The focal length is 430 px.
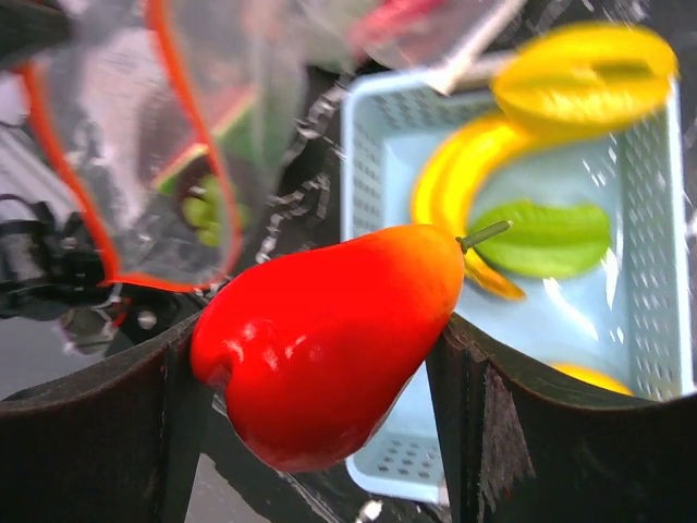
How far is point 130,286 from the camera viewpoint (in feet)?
1.562

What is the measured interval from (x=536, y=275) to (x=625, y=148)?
0.385ft

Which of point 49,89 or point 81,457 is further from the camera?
point 49,89

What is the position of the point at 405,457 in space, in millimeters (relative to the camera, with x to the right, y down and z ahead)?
(42, 145, 322)

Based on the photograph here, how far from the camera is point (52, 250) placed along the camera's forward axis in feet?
1.280

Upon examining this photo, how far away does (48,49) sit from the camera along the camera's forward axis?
0.617 ft

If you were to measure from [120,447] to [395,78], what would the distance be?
295mm

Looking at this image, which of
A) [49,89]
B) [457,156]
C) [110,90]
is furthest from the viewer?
[457,156]

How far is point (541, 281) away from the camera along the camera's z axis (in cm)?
34.3

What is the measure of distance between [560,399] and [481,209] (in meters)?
0.309

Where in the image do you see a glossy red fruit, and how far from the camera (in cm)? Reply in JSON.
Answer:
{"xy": [349, 295], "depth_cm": 10.6}

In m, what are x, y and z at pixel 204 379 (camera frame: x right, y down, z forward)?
(-0.035, 0.028, 0.103)

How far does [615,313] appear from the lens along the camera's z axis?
1.067 ft

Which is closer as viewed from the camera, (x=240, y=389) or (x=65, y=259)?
(x=240, y=389)

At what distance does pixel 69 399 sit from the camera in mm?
67

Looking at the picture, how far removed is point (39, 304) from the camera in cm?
38.0

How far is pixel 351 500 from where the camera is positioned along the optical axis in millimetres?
389

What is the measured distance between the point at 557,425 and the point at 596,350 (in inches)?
12.27
